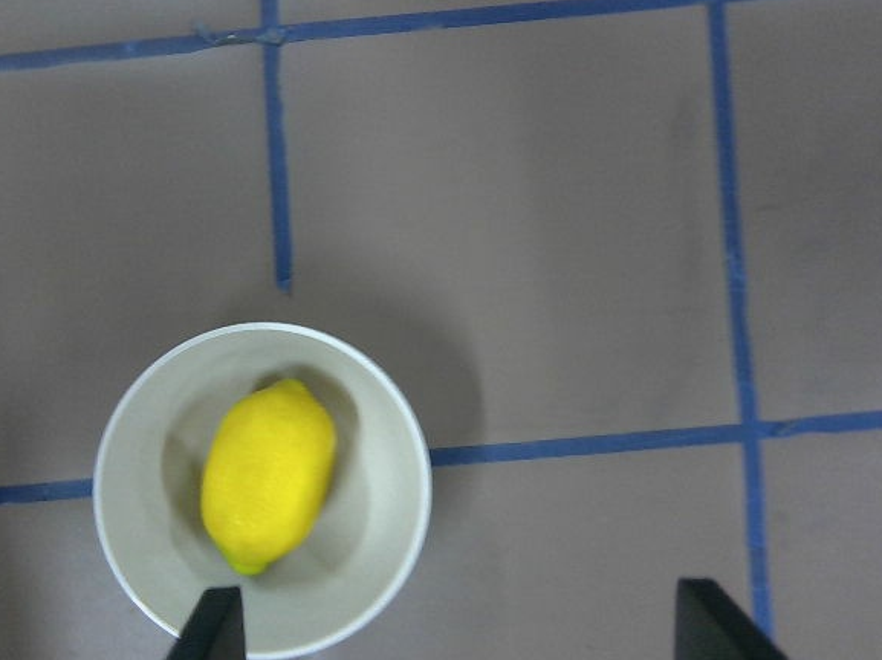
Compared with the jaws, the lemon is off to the left.
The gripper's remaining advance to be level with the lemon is 17.7 cm.
